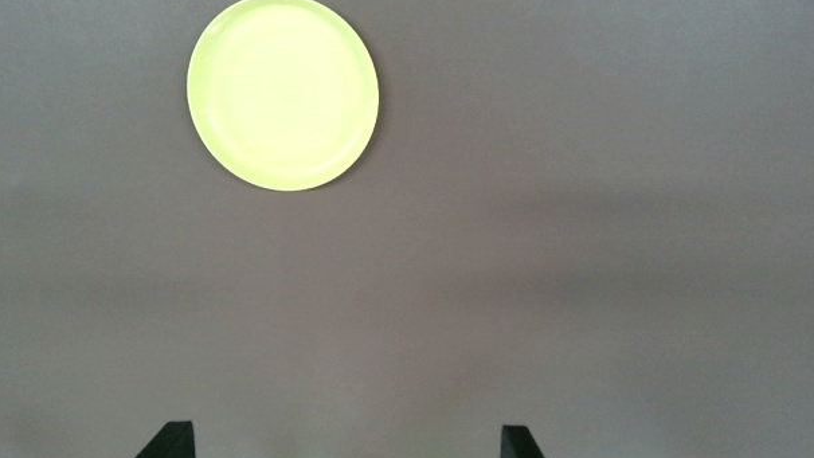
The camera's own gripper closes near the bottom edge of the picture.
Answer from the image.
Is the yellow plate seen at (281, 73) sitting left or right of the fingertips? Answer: Looks like left.
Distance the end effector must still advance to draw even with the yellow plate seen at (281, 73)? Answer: About 368 millimetres along the axis.
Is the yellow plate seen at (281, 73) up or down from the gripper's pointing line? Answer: You'd move up.
